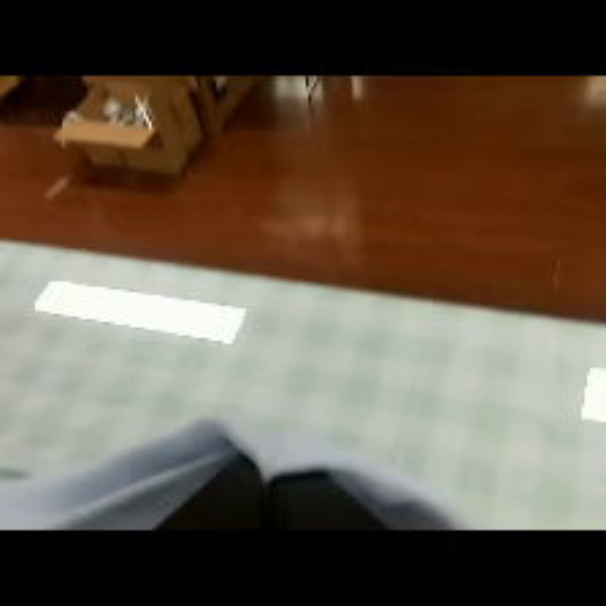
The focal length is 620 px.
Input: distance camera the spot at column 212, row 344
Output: 84.7 cm
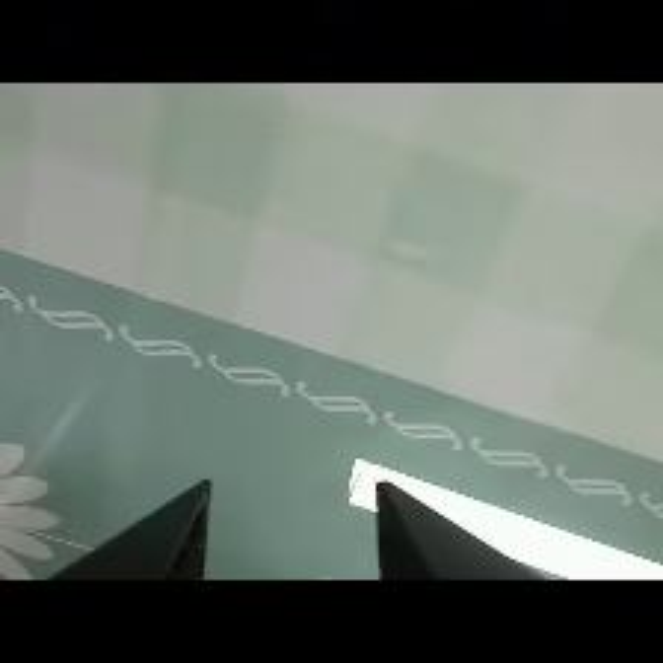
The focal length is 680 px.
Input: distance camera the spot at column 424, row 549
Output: 15.1 cm
